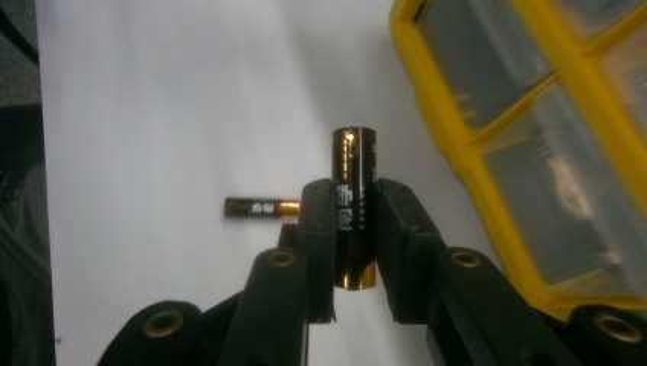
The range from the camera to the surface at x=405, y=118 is 0.274 meters.
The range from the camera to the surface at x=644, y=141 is 0.146 meters.
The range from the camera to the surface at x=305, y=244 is 0.074 meters.
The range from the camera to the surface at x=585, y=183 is 0.165 meters.
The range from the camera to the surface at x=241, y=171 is 0.234 meters.
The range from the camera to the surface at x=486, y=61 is 0.221 meters.
